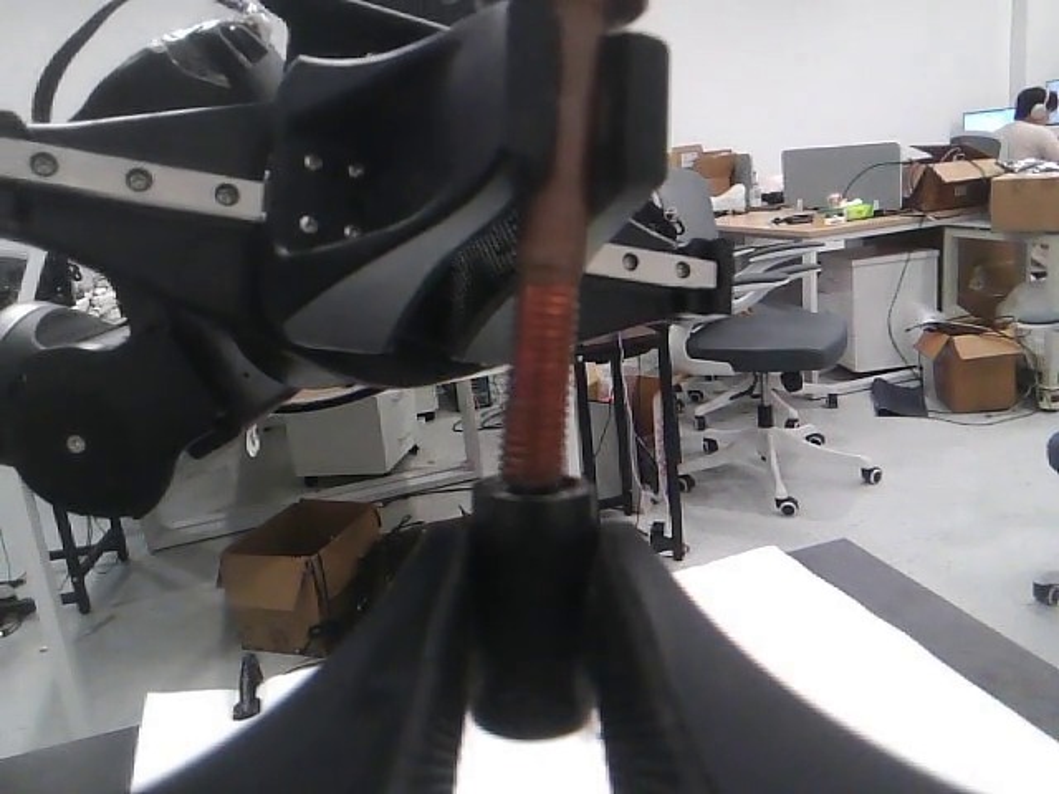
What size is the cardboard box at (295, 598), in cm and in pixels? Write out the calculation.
Actual size ≈ 42.0 cm
Edges: (292, 652), (303, 501)
Size in pixels = √((303 - 292)² + (652 - 501)²) = 151 px
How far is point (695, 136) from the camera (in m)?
4.535
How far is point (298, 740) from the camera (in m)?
0.067
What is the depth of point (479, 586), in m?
0.110
